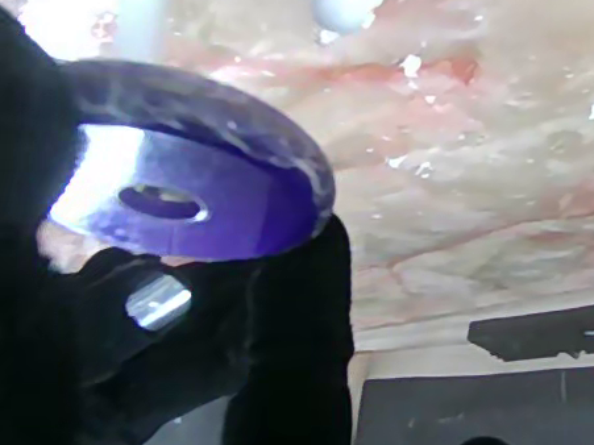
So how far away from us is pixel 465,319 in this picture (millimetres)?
688
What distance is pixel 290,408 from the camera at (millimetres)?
133
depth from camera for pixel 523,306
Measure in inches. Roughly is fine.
25
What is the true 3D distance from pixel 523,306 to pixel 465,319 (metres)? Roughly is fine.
0.07
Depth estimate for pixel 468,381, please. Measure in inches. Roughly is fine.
28
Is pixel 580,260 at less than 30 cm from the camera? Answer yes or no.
No
